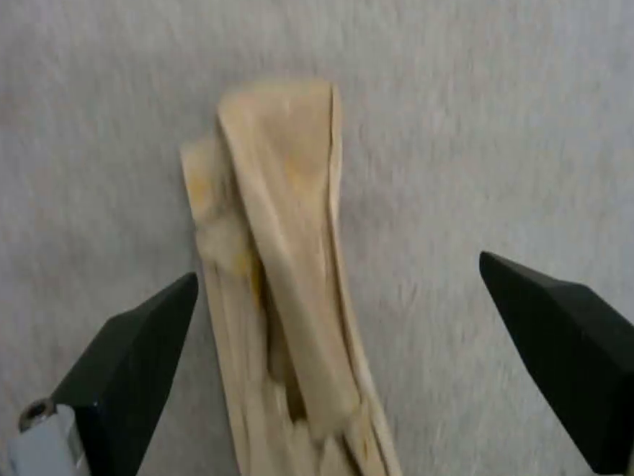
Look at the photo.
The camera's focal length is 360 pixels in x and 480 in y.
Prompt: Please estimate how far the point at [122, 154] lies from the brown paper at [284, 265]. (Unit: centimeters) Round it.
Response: Approximately 8 centimeters

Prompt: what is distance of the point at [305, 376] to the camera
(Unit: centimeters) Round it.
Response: Approximately 13 centimeters

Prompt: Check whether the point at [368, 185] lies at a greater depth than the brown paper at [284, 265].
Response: Yes

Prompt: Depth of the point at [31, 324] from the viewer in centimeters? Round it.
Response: Approximately 13 centimeters

